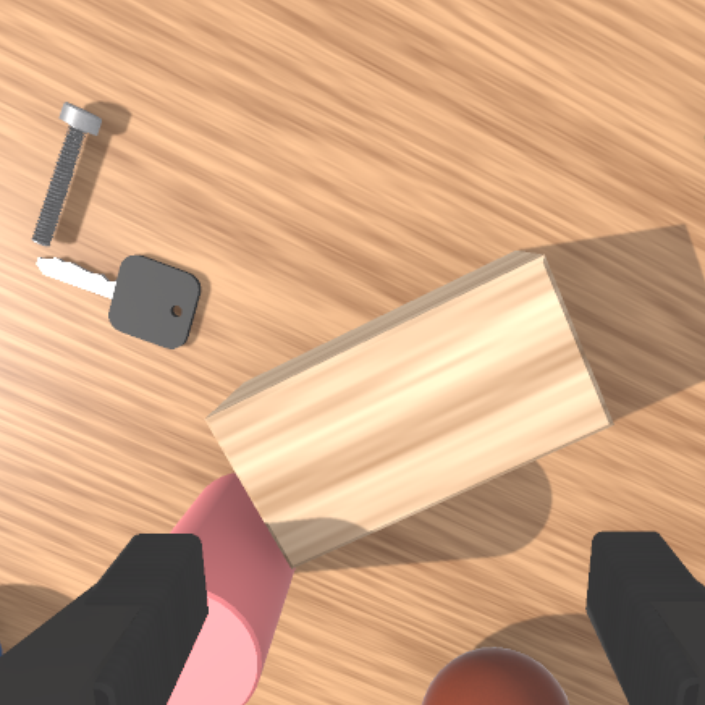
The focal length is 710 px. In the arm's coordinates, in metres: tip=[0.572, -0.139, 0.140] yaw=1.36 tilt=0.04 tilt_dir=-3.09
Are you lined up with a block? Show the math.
Block: at (411, 408)
Where the gripper would land: (400, 424)
Error right in the picture ~ 0.003 m
Error up in the picture ~ 0.005 m
Picture right, in the arm's axes = (cos(yaw), sin(yaw)) = (cos(1.36), sin(1.36)) = (0.209, 0.978)
Picture up, in the arm's axes = (-sin(yaw), cos(yaw)) = (-0.978, 0.209)
Move = error right * picture right + error up * picture up = 0.003 * (0.209, 0.978) + 0.005 * (-0.978, 0.209) = (-0.004, 0.004) m
Target = tip + move = (0.572, -0.139) + (-0.004, 0.004) = (0.568, -0.135) m
Distance to move = sqrt((-0.004)**2 + 0.004**2) = 0.006 m
Lined up (within 0.02 m)? 0.006 < 0.02, so yes
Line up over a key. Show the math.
Key: at (139, 296)
Where the gripper would land: (400, 424)
Error right in the picture ~ -0.088 m
Error up in the picture ~ 0.030 m
Picture right, in the arm's axes = (cos(yaw), sin(yaw)) = (cos(1.36), sin(1.36)) = (0.209, 0.978)
Picture up, in the arm's axes = (-sin(yaw), cos(yaw)) = (-0.978, 0.209)
Move = error right * picture right + error up * picture up = -0.088 * (0.209, 0.978) + 0.030 * (-0.978, 0.209) = (-0.048, -0.080) m
Target = tip + move = (0.572, -0.139) + (-0.048, -0.080) = (0.524, -0.219) m
Distance to move = sqrt((-0.048)**2 + (-0.080)**2) = 0.093 m
Lined up to begin with (within 0.02 m)? 0.093 >= 0.02, so no
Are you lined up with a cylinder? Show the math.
Cylinder: at (235, 605)
Where the gripper would land: (400, 424)
Error right in the picture ~ -0.042 m
Error up in the picture ~ -0.040 m
Picture right, in the arm's axes = (cos(yaw), sin(yaw)) = (cos(1.36), sin(1.36)) = (0.209, 0.978)
Picture up, in the arm's axes = (-sin(yaw), cos(yaw)) = (-0.978, 0.209)
Move = error right * picture right + error up * picture up = -0.042 * (0.209, 0.978) + (-0.040) * (-0.978, 0.209) = (0.030, -0.049) m
Target = tip + move = (0.572, -0.139) + (0.030, -0.049) = (0.602, -0.188) m
Distance to move = sqrt(0.030**2 + (-0.049)**2) = 0.057 m
Lined up (within 0.02 m)? 0.057 >= 0.02, so no
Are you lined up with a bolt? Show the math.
Bolt: at (63, 168)
Where the gripper would land: (400, 424)
Error right in the picture ~ -0.107 m
Error up in the picture ~ 0.071 m
Picture right, in the arm's axes = (cos(yaw), sin(yaw)) = (cos(1.36), sin(1.36)) = (0.209, 0.978)
Picture up, in the arm's axes = (-sin(yaw), cos(yaw)) = (-0.978, 0.209)
Move = error right * picture right + error up * picture up = -0.107 * (0.209, 0.978) + 0.071 * (-0.978, 0.209) = (-0.092, -0.090) m
Target = tip + move = (0.572, -0.139) + (-0.092, -0.090) = (0.480, -0.229) m
Distance to move = sqrt((-0.092)**2 + (-0.090)**2) = 0.129 m
Lined up (within 0.02 m)? 0.129 >= 0.02, so no
